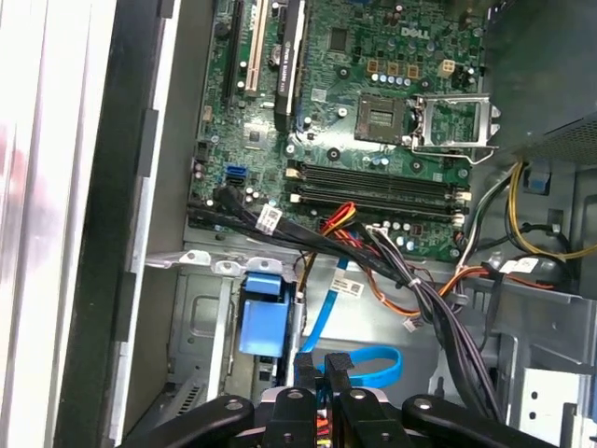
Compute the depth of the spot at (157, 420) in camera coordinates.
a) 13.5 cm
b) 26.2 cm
b)
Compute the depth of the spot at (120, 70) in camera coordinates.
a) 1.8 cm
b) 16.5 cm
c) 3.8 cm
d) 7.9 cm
b)
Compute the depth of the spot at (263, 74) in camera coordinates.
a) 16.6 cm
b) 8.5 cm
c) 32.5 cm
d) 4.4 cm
c)
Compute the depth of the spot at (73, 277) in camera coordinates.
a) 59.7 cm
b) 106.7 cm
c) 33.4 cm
c)
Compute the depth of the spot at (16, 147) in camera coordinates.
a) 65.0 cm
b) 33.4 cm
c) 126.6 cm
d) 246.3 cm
b)
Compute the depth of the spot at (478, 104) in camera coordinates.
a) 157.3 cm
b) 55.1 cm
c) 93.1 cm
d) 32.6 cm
d)
